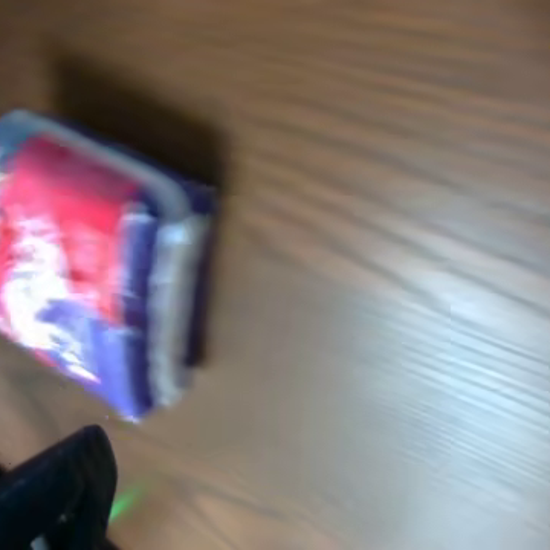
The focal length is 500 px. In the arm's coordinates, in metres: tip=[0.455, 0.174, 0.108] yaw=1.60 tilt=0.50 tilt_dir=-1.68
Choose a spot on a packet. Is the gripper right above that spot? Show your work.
Packet: at (78, 283)
Where the gripper would land: (492, 271)
Offset right in the picture ~ -0.169 m
Offset up in the picture ~ -0.018 m
Picture right, in the arm's axes = (cos(yaw), sin(yaw)) = (cos(1.60), sin(1.60)) = (-0.029, 1.000)
Picture up, in the arm's axes = (-sin(yaw), cos(yaw)) = (-1.000, -0.029)
Move = offset right * picture right + offset up * picture up = -0.169 * (-0.029, 1.000) + (-0.018) * (-1.000, -0.029) = (0.023, -0.168) m
New position = tip + move = (0.455, 0.174) + (0.023, -0.168) = (0.478, 0.006) m
Length of the move = sqrt(0.023**2 + (-0.168)**2) = 0.170 m
Lined up (within 0.02 m)? 0.170 >= 0.02, so no
